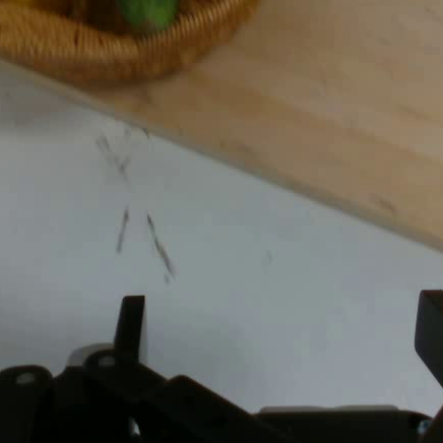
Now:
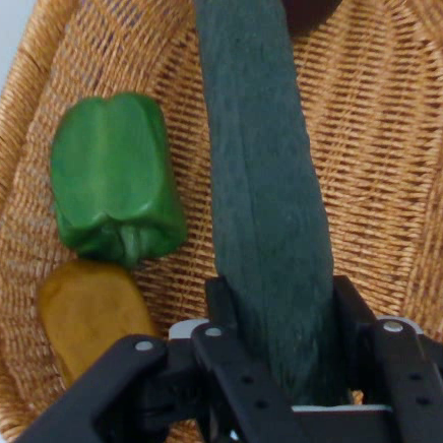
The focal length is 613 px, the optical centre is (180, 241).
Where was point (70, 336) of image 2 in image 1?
out of view
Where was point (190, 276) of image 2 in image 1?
out of view
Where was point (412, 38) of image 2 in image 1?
out of view
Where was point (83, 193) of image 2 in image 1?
out of view
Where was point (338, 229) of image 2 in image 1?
out of view
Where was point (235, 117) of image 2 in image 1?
out of view
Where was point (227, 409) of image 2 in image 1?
on the gripper
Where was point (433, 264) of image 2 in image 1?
out of view
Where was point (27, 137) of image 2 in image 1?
out of view
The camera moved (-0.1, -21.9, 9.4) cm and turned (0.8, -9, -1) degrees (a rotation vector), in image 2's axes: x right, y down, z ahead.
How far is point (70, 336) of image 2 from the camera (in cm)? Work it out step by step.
In image 1: out of view, so can't triangulate
Depth by eye ≈ 29.3 cm
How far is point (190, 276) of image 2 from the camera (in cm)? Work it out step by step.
In image 1: out of view, so can't triangulate
Depth by eye ≈ 33.9 cm
